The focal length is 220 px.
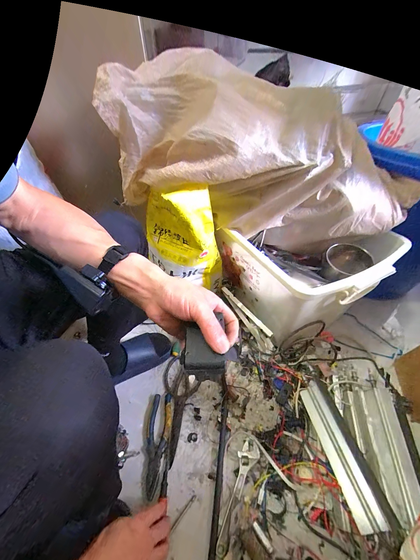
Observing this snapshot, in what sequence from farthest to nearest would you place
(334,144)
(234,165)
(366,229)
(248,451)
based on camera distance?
(366,229), (248,451), (334,144), (234,165)

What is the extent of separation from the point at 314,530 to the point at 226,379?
0.335 m

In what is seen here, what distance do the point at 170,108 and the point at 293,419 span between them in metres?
0.781

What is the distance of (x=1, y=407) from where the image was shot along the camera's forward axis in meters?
0.307

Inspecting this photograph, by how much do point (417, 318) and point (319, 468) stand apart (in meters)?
0.748

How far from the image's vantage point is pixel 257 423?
1.844 ft

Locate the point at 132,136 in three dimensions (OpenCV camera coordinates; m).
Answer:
(-0.151, -0.279, 0.422)

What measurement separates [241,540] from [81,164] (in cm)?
99.4

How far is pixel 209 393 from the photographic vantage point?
612mm

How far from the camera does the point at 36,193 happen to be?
0.307m

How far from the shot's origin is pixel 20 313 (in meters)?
0.351

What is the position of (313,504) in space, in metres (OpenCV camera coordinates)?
(0.216, 0.468, 0.451)

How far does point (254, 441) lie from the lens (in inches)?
20.73

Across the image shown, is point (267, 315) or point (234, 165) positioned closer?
point (234, 165)

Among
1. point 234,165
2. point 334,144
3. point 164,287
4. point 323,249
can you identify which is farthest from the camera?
point 323,249

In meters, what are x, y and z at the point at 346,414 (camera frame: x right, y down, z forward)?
(0.344, 0.339, 0.544)

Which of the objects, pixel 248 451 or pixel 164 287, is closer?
pixel 164 287

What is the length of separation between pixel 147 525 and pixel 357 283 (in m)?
0.610

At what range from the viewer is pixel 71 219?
320mm

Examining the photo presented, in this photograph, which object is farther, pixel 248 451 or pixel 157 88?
pixel 248 451

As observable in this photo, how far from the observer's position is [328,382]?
1.988 ft

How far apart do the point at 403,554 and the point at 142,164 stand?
0.808 m

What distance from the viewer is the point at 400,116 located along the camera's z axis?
20.82 inches
